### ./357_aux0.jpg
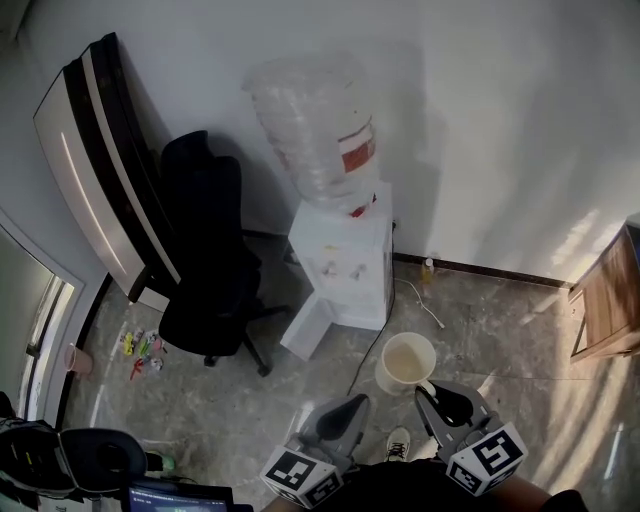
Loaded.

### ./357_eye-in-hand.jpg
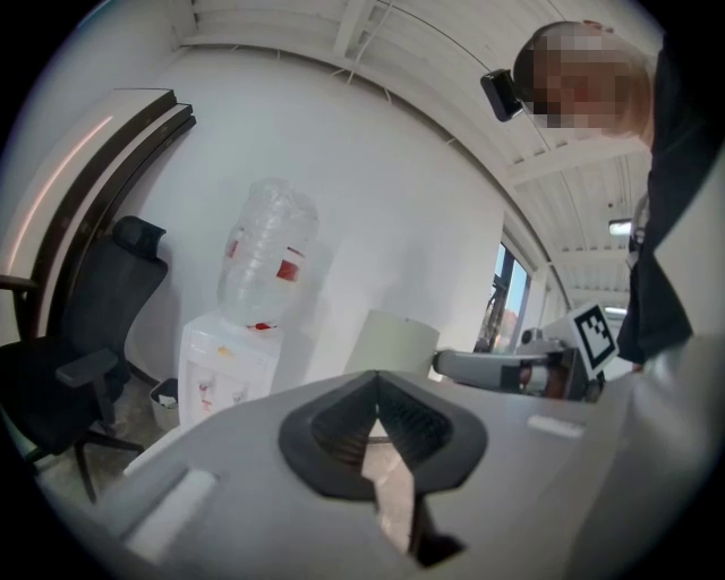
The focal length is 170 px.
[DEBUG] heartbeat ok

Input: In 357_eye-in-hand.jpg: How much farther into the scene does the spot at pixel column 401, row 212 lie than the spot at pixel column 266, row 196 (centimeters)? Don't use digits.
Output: sixty-one centimetres
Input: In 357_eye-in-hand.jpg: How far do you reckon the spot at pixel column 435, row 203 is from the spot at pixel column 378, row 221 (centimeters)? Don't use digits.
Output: fifty-one centimetres
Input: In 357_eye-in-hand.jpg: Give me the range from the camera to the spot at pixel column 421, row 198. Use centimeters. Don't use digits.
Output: one hundred nine centimetres
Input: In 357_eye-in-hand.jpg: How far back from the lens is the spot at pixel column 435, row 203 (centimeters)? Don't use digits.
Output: one hundred thirteen centimetres
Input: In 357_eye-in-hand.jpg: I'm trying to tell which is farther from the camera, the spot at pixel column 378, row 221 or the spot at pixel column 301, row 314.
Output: the spot at pixel column 378, row 221
